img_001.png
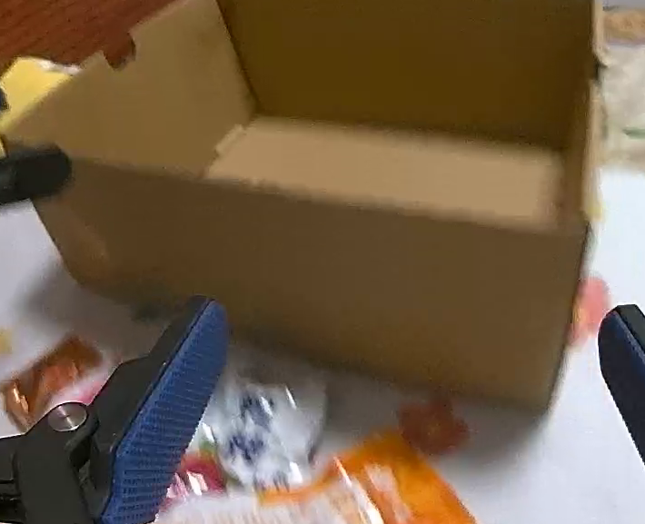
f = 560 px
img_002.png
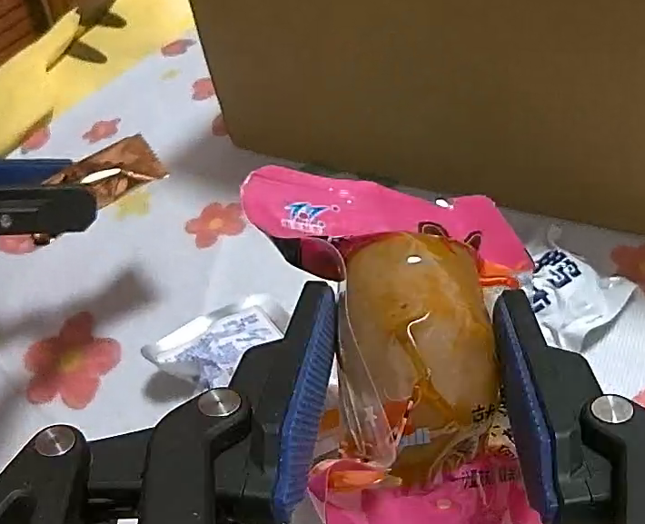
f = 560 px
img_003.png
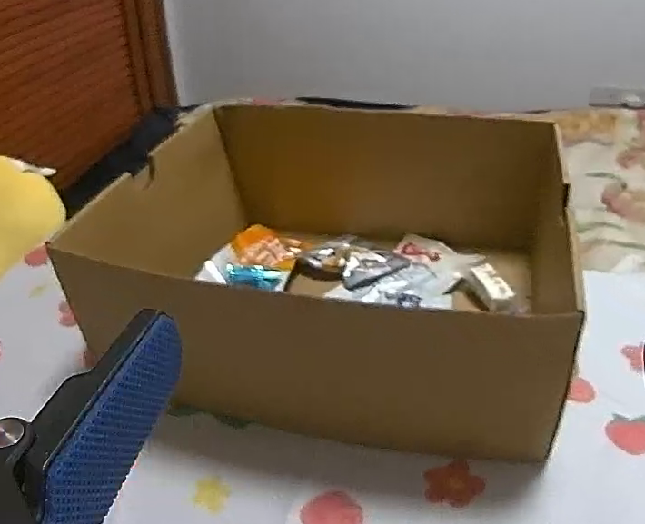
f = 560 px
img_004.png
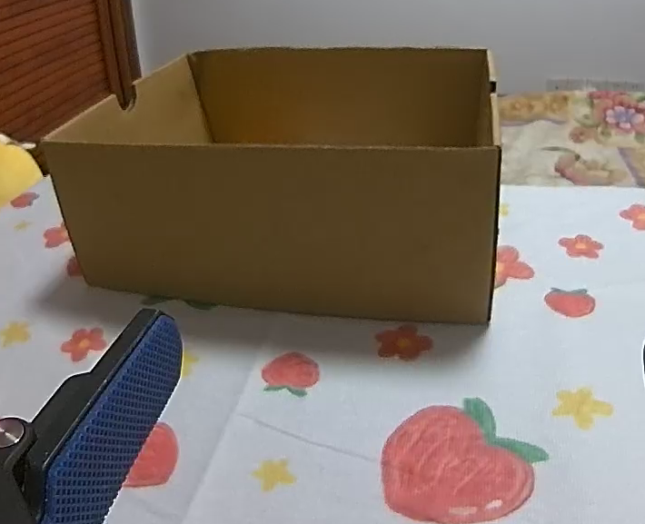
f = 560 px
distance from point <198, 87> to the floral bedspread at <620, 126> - 108.1 centimeters.
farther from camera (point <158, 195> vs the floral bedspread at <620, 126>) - The floral bedspread at <620, 126>.
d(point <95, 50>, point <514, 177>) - 103.6 centimeters.
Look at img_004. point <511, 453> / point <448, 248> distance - 12.2 centimeters.
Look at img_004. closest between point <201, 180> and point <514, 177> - Point <201, 180>.
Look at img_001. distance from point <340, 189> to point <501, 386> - 19.6 centimeters.
